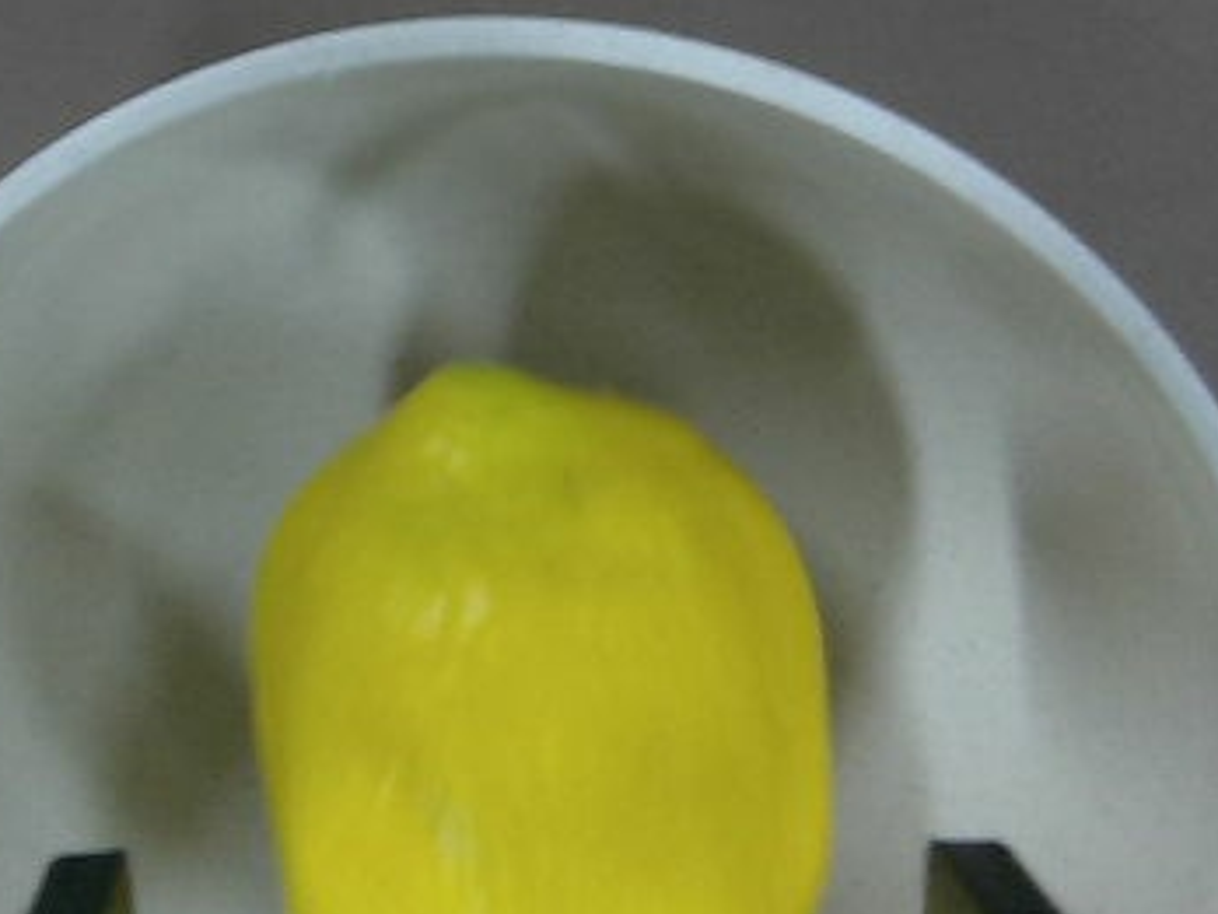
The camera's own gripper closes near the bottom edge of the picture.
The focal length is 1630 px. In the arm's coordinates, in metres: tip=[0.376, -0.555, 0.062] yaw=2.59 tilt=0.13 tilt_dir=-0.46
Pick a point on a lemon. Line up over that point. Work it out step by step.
Lemon: pixel (544, 747)
Going straight down, the gripper lands at: (526, 876)
Gap right in the image ≈ 0.001 m
Gap up in the image ≈ 0.014 m
Image right, in the arm's axes = (cos(yaw), sin(yaw)) = (cos(2.59), sin(2.59)) = (-0.852, 0.524)
Image up, in the arm's axes = (-sin(yaw), cos(yaw)) = (-0.524, -0.852)
Move = gap right × image right + gap up × image up = 0.001 × (-0.852, 0.524) + 0.014 × (-0.524, -0.852) = (-0.008, -0.011) m
Target = tip + move = (0.376, -0.555) + (-0.008, -0.011) = (0.368, -0.566) m
Distance to move = √((-0.008)² + (-0.011)²) = 0.014 m
Lined up before moving (within 0.02 m)? 0.014 < 0.02, so yes
